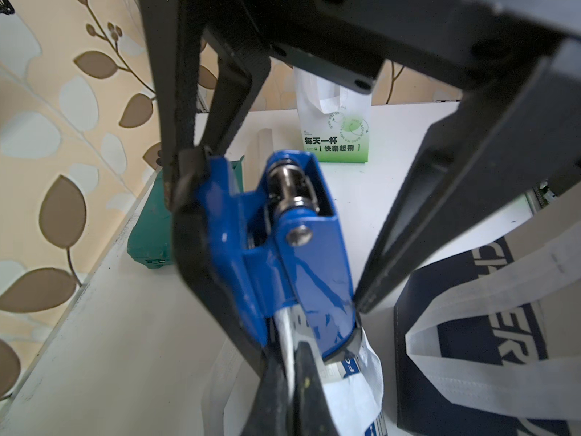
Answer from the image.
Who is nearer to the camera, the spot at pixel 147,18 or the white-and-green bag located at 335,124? The spot at pixel 147,18
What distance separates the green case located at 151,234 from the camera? 15.3 in
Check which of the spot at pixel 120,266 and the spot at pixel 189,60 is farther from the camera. The spot at pixel 120,266
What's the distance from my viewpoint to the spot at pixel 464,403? 6.3 in
